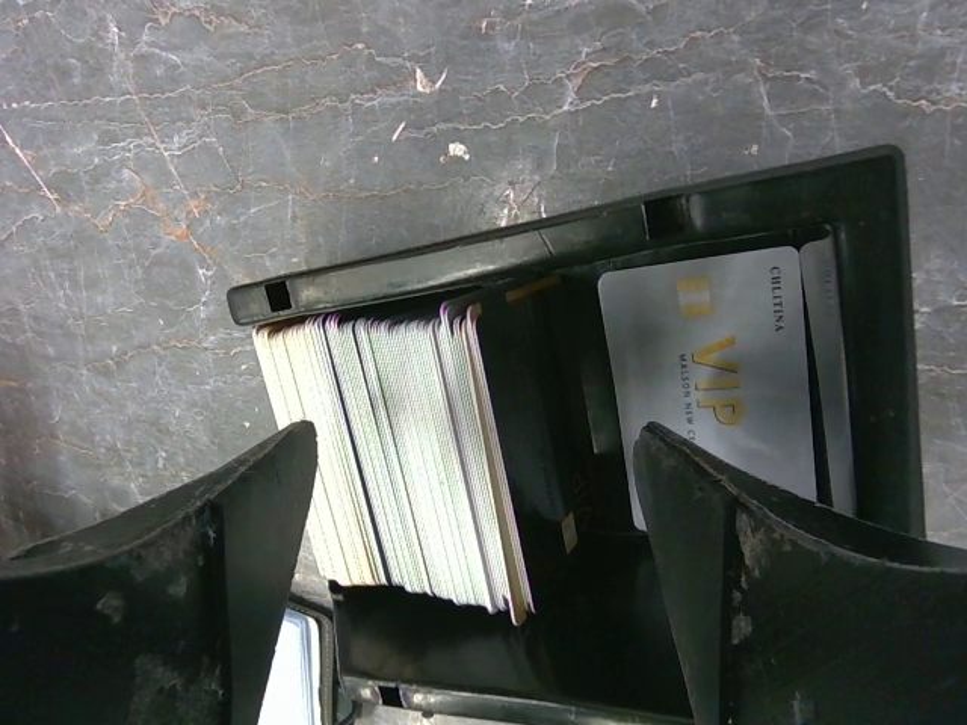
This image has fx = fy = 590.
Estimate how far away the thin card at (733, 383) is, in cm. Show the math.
Actual size ≈ 5.4 cm
Edge pixels: (619, 401), (807, 372)
Apparent size = sqrt((807 - 619)^2 + (401 - 372)^2) = 190 px
Depth = focal length * actual size / apparent size = 590 * 5.4 / 190 = 16.8 cm
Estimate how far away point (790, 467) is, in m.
0.17
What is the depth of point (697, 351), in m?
0.17
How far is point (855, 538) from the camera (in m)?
0.08
